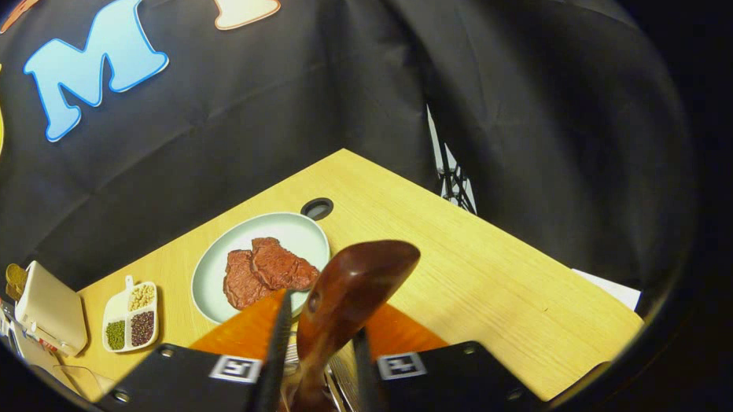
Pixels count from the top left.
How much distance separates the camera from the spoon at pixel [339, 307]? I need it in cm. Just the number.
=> 7.9
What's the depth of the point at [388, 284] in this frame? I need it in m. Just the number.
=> 0.076
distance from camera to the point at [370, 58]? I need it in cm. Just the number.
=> 51.9
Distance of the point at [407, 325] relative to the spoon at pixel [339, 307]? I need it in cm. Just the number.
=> 5.1
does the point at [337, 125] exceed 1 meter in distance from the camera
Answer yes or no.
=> No
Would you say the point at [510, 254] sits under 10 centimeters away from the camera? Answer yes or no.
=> No
